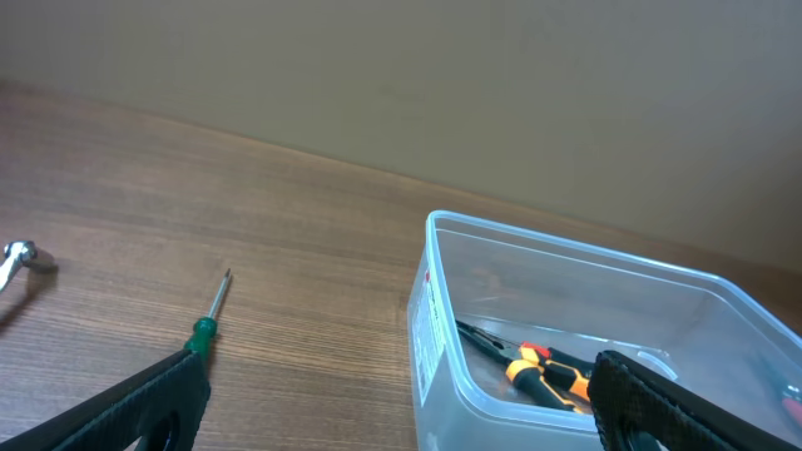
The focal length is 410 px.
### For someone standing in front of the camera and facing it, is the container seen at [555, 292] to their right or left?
left

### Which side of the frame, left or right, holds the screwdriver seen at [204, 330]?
left

